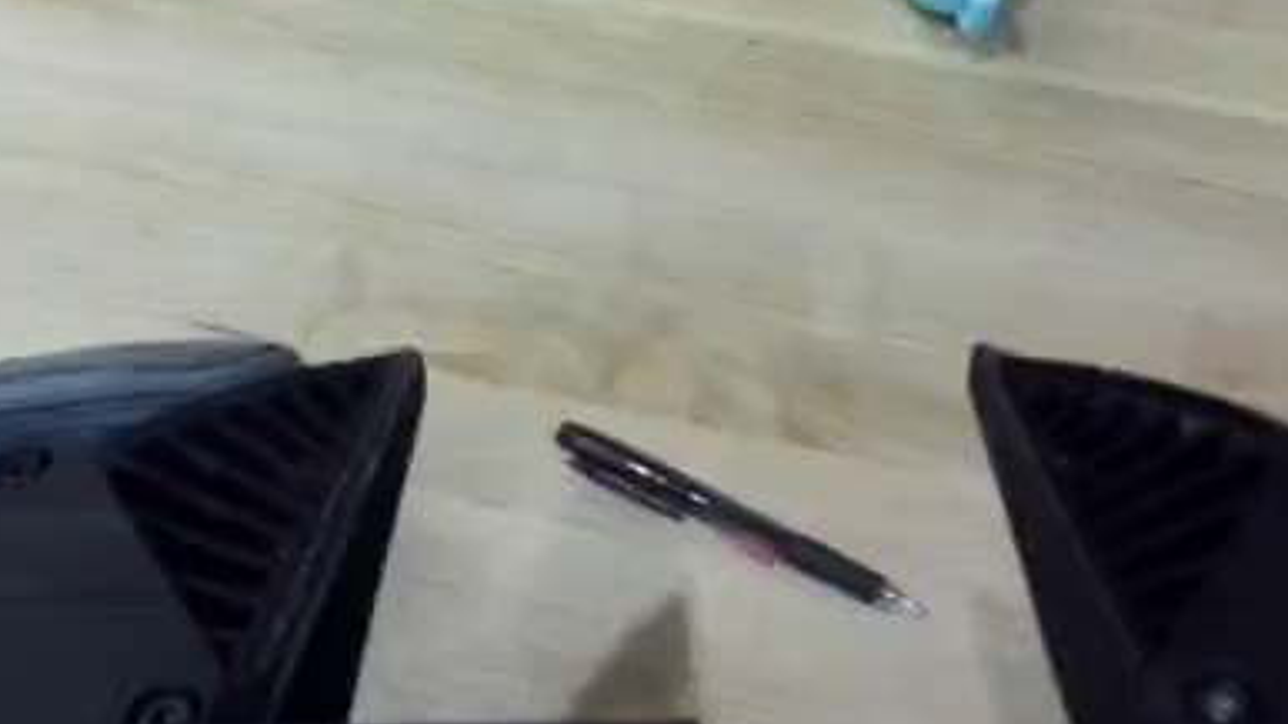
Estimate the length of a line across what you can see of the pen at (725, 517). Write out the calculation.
Physical size ≈ 14.5 cm
Edge pixels: (554, 438), (926, 611)
Apparent size = sqrt((926 - 554)^2 + (611 - 438)^2) = 410 px
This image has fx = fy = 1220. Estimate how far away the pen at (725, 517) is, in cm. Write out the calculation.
Distance = focal length * physical size / apparent size = 1220 * 14.5 / 410 = 43.1 cm
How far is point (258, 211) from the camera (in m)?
0.495
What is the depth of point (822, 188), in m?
0.501
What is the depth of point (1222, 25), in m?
0.538
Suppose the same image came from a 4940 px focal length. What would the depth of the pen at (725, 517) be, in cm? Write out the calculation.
Distance = focal length * physical size / apparent size = 4940 * 14.5 / 410 = 174.7 cm
